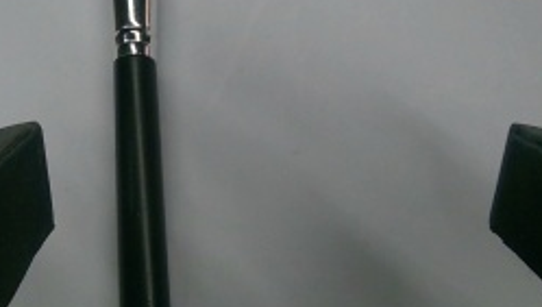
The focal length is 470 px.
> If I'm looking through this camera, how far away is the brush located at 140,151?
~0.116 meters
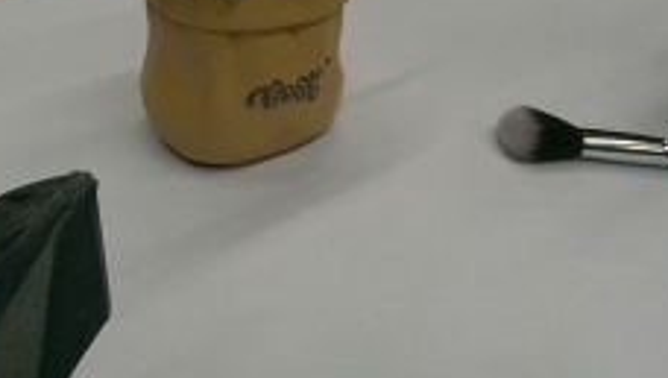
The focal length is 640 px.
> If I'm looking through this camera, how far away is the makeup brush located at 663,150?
~0.278 meters
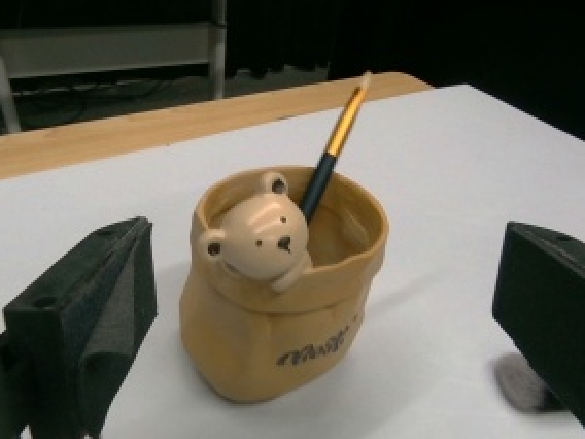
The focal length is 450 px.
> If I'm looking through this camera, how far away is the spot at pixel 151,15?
~1.498 meters
